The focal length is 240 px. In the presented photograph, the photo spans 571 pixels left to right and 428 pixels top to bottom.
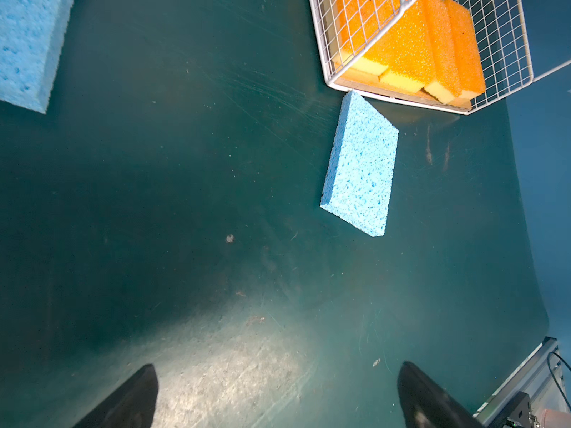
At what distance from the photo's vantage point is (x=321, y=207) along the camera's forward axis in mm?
224

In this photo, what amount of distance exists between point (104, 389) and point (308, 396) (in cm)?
14.4

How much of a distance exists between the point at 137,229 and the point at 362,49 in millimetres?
204

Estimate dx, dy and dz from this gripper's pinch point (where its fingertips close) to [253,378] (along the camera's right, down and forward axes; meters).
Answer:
(-0.020, 0.054, 0.077)

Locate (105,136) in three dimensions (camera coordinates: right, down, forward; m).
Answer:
(-0.108, -0.043, 0.144)

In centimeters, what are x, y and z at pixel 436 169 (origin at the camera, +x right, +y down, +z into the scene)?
(20.5, -5.5, 34.0)

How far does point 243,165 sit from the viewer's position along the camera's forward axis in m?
0.19

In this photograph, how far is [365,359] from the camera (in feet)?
0.74

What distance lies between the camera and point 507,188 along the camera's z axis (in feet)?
1.53

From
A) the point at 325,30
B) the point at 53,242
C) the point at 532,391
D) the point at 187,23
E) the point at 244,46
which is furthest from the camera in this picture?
the point at 532,391

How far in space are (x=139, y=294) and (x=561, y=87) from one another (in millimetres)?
731

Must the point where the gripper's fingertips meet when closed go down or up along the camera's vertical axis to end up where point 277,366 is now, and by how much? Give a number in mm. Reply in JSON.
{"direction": "down", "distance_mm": 52}

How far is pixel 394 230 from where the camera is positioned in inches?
10.87

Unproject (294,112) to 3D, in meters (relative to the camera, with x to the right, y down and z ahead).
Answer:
(0.007, -0.084, 0.223)

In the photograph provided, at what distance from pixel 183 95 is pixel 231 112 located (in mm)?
35

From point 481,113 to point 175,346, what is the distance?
559 millimetres

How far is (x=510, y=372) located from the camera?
381 mm

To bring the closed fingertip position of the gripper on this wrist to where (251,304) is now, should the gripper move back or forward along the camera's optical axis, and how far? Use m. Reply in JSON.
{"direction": "forward", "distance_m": 0.085}

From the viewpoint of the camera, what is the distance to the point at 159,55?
0.553 feet

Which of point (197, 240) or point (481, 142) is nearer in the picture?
point (197, 240)

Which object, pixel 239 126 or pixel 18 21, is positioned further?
pixel 239 126

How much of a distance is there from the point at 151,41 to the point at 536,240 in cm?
68.8

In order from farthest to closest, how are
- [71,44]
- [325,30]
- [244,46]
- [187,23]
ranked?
[325,30]
[244,46]
[187,23]
[71,44]

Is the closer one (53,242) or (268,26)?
(53,242)

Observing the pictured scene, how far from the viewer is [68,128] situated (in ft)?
0.45

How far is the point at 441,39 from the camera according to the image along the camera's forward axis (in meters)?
0.31

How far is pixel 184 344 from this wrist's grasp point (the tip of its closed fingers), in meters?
0.09
